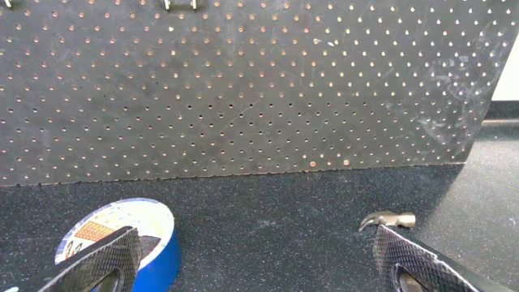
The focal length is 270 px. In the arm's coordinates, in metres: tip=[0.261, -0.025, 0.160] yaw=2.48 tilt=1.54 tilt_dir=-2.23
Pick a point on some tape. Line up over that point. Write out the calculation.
Tape: pixel (162, 266)
Going straight down, the gripper lands: below the image
Gap right in the image ~ -0.078 m
Gap up in the image ~ 0.070 m
Image right, in the arm's axes = (cos(yaw), sin(yaw)) = (cos(2.48), sin(2.48)) = (-0.789, 0.614)
Image up, in the arm's axes = (-sin(yaw), cos(yaw)) = (-0.614, -0.789)
Move = gap right * image right + gap up * image up = -0.078 * (-0.789, 0.614) + 0.070 * (-0.614, -0.789) = (0.019, -0.103) m
Goal = tip + move = (0.261, -0.025) + (0.019, -0.103) = (0.280, -0.128) m
Length of the move = sqrt(0.019**2 + (-0.103)**2) = 0.105 m
Lined up to begin with (within 0.02 m)? 0.105 >= 0.02, so no
